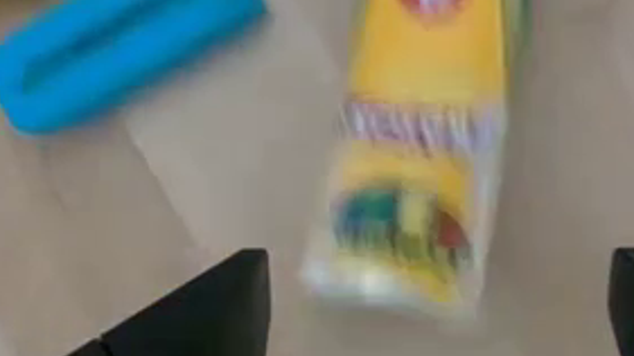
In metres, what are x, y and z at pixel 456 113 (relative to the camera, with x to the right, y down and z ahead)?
(0.026, -0.012, 0.133)

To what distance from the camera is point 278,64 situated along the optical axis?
0.523 ft

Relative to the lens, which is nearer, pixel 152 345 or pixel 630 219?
pixel 152 345

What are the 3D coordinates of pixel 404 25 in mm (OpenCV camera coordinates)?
(17, -29, 136)

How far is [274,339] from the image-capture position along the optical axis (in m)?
0.157

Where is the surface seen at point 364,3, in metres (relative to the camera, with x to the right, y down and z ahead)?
(0.009, -0.034, 0.141)

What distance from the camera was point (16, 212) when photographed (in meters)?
0.166

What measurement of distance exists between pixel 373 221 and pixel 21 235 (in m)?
0.081

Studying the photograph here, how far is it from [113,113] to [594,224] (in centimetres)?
10.6

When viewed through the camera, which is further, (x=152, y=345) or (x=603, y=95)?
(x=603, y=95)

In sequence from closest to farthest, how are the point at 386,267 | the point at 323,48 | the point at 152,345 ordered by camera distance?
1. the point at 152,345
2. the point at 386,267
3. the point at 323,48

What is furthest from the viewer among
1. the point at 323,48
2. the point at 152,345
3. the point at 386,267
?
the point at 323,48

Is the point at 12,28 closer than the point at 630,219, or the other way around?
the point at 630,219

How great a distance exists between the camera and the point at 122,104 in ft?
0.538

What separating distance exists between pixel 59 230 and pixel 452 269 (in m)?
0.087

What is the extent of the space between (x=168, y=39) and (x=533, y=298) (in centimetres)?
9.2

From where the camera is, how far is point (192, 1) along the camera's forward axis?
0.497 feet

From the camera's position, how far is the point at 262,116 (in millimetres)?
159

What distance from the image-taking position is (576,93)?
0.150 metres

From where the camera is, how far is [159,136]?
0.533 ft

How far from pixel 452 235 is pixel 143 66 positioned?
71 millimetres

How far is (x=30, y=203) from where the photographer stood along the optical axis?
16.6 cm

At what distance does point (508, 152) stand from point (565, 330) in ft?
0.126
